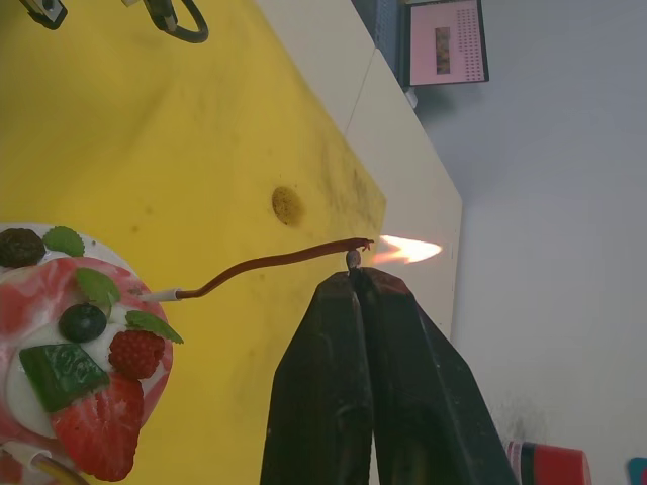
I need the actual distance from the short match at (353,259) to the surface at (64,272), not the on-screen one. Report lengths in m. Round it. 0.12m.
Can you tell if the surface at (324,336) is more than 0.033m away from the camera? Write 1 for yes and 0 for no. 1
Work out how far the short match at (353,259) is from the camera's viewpoint. Report lengths in m. Round it. 0.11m.
Work out how far the surface at (62,212) is from the camera's viewpoint. Report lengths in m. Round it. 0.22m.
Depth reading at the surface at (19,272) in m? Round it. 0.16m.
quick q: the surface at (143,110) under 0.13m from the cam? Write 1 for yes and 0 for no. 0
If I drew a straight line from the surface at (143,110) to the surface at (324,336), how long would it be in m? Round it. 0.25m.
In terms of distance from the camera, does the surface at (223,28) exceed the surface at (64,272)? Write 1 for yes and 0 for no. 1
